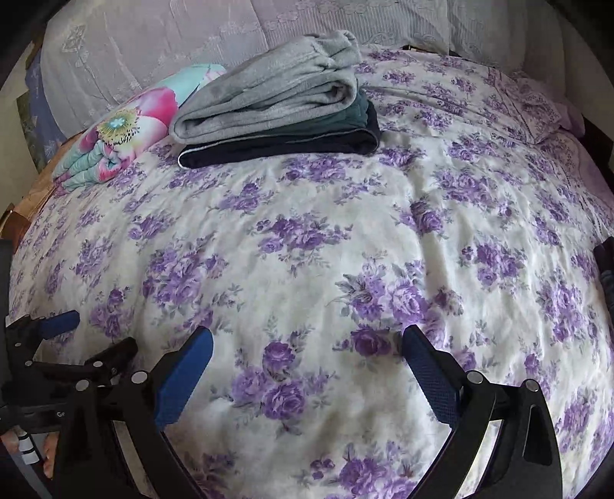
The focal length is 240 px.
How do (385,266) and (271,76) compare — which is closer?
(385,266)

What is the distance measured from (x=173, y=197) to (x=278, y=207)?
0.137 meters

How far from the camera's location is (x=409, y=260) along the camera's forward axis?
0.481ft

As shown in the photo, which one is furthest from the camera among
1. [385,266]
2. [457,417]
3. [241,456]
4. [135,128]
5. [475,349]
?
[135,128]

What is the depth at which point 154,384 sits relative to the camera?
0.205 ft

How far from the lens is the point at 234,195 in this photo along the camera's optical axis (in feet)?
0.693

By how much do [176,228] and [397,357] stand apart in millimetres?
206

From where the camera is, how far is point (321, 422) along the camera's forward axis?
9.4 centimetres

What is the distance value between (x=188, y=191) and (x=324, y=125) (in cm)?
16.8

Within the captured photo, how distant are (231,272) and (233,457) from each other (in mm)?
115

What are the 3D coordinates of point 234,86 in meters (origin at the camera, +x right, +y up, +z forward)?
(-0.080, 0.190, 0.196)

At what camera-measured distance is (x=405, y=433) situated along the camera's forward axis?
8.4 cm

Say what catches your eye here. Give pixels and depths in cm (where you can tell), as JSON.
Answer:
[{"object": "dark cloth", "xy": [604, 261]}, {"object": "rolled floral quilt", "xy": [127, 130], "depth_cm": 26.4}, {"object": "bedspread", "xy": [345, 238], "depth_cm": 16.0}]

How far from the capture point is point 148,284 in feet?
0.513

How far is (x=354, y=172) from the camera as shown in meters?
0.214

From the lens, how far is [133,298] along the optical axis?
149 mm

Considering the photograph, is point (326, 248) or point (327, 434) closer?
point (327, 434)

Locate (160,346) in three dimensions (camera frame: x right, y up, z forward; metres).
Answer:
(-0.095, -0.055, 0.123)
